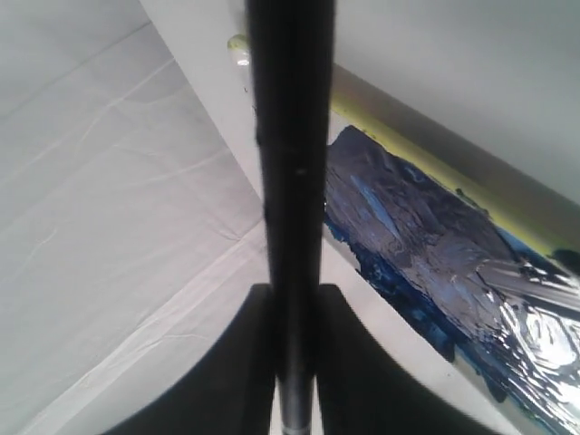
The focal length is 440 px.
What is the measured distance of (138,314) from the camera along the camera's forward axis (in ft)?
2.397

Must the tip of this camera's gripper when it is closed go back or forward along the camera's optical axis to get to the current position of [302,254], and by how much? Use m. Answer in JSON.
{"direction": "back", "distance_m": 0.027}

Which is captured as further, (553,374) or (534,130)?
(553,374)

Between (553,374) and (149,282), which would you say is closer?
(553,374)

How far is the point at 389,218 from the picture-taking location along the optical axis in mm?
231

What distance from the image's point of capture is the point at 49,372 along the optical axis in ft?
2.283

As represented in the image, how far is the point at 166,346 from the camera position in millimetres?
815

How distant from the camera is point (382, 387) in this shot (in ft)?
0.235

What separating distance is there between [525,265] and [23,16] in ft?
1.613

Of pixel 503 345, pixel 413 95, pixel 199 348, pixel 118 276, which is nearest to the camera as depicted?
pixel 413 95

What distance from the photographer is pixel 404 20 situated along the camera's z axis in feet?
0.418

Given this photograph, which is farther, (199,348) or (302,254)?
(199,348)

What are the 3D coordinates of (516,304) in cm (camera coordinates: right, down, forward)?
(8.8, 4.2, 17.5)

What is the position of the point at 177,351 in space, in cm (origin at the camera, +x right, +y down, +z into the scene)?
(-21.0, 28.8, 83.9)

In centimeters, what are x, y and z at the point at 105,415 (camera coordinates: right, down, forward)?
(-33.8, 40.0, 82.7)

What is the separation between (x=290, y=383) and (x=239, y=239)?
66.2 cm

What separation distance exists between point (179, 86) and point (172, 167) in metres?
0.115

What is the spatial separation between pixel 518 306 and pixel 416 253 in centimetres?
6.3

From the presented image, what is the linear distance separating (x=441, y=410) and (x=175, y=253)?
2.211 feet

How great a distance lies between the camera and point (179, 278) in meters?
0.739

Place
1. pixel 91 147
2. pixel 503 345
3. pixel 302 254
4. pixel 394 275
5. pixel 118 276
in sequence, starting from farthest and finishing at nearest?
pixel 118 276 → pixel 91 147 → pixel 394 275 → pixel 503 345 → pixel 302 254

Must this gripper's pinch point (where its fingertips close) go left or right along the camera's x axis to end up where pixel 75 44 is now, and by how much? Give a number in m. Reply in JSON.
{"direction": "left", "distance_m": 0.230}

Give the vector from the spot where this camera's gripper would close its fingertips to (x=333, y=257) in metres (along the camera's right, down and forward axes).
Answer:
(0.044, 0.032, 0.351)

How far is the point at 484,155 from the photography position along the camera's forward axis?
0.136 metres

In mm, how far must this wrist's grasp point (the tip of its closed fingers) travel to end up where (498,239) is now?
80

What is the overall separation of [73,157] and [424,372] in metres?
0.463

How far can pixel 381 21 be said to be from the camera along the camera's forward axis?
0.447 feet
